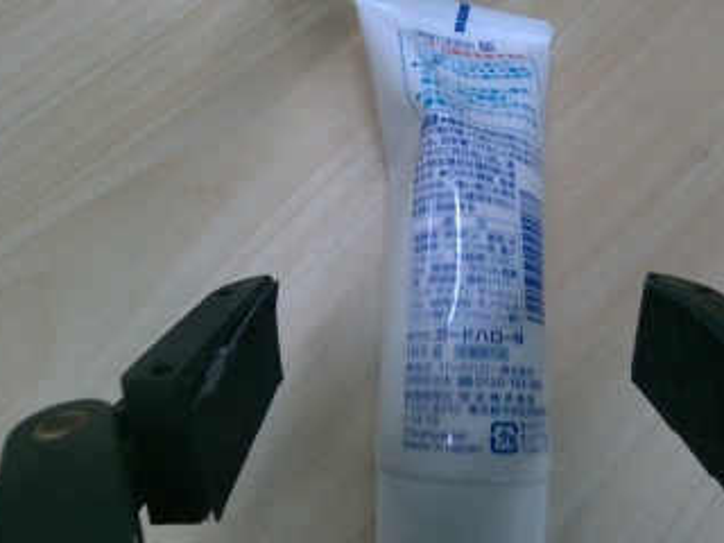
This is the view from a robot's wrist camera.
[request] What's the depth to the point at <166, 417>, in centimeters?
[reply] Around 6.5 centimeters
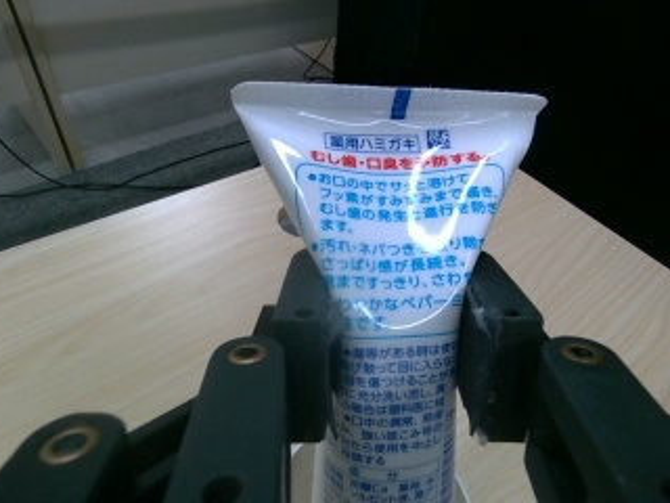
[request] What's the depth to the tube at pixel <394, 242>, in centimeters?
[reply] Around 8.5 centimeters
